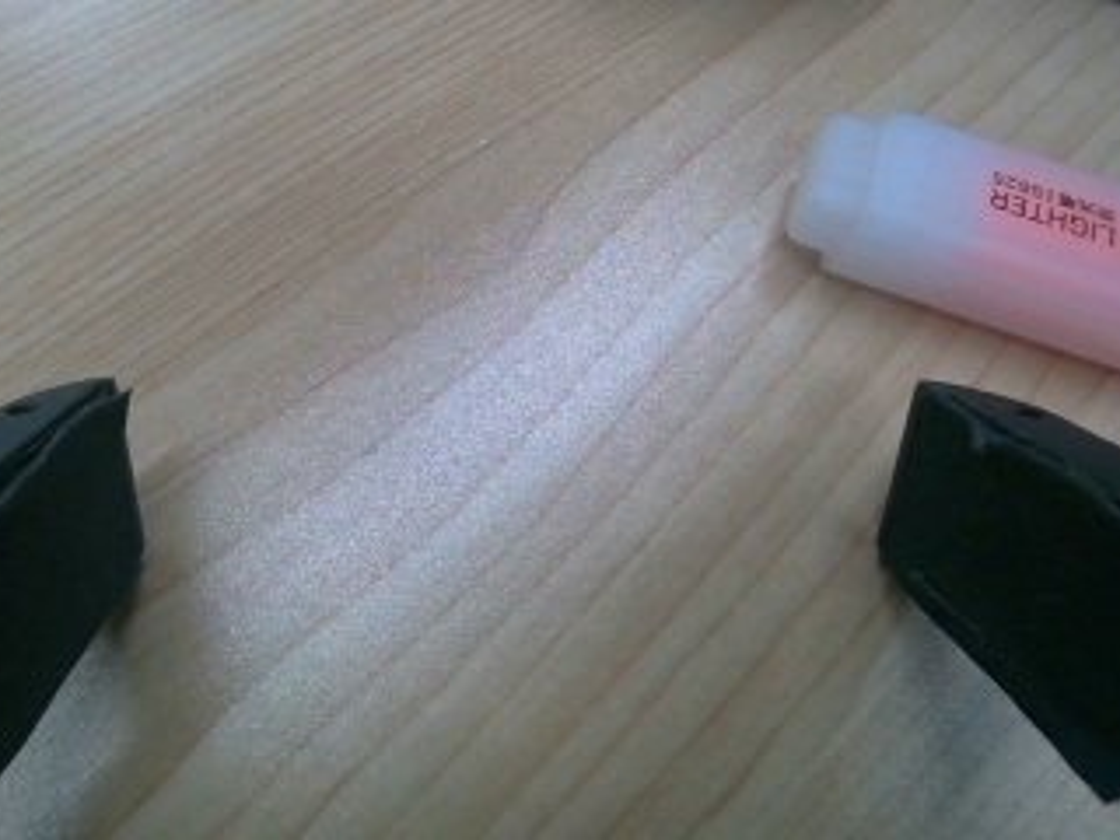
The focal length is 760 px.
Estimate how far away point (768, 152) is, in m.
0.12
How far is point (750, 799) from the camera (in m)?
0.09
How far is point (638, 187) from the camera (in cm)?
11.8
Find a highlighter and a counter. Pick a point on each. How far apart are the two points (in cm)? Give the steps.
Highlighter: at (1013, 225), depth ≈ 9.9 cm
Counter: at (421, 351), depth ≈ 10.6 cm
Gap across the image ≈ 8.0 cm
Depth gap = 10.6 − 9.9 = 0.7 cm
Total distance = √(gap across the image² + depth gap²) = √(8.0² + 0.7²) = 8.0 cm
